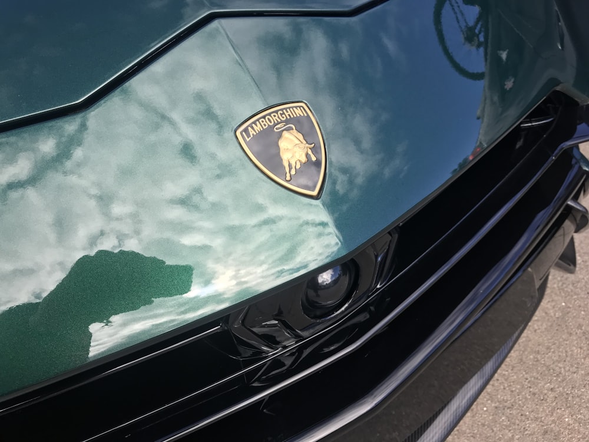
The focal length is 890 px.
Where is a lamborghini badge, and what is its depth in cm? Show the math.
Position in the image: (287, 147)
Opposite edges: (257, 114), (320, 190)
Apparent size = sqrt((320 - 257)^2 + (190 - 114)^2) = 99 px
Physical size: about 6.9 cm
Depth = focal length * physical size / apparent size = 890 * 6.9 / 99 = 62.0 cm
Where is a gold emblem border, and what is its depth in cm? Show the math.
Position in the image: (268, 172)
Opposite edges: (255, 113), (320, 190)
Apparent size = sqrt((320 - 255)^2 + (190 - 113)^2) = 101 px
Physical size: about 7.0 cm
Depth = focal length * physical size / apparent size = 890 * 7.0 / 101 = 61.7 cm
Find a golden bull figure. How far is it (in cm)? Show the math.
Position in the image: (293, 148)
Opposite edges: (285, 123), (295, 172)
Apparent size = sqrt((295 - 285)^2 + (172 - 123)^2) = 50 px
Physical size: about 3.5 cm
Depth = focal length * physical size / apparent size = 890 * 3.5 / 50 = 62.3 cm
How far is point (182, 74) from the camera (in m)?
0.635
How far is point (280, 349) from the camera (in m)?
0.658
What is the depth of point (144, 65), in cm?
63.0
